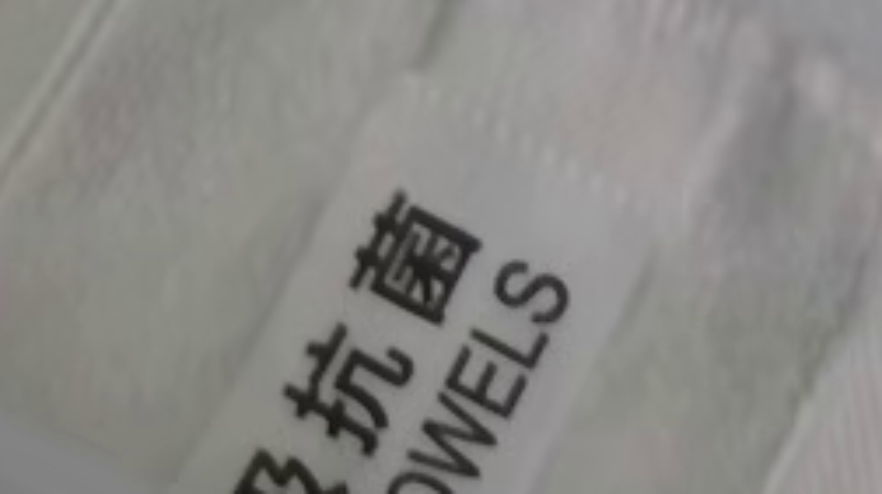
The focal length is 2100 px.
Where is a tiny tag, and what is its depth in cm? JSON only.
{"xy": [379, 443], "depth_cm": 20.1}
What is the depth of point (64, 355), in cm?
20.3
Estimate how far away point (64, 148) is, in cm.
20.8
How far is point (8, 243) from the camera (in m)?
0.21
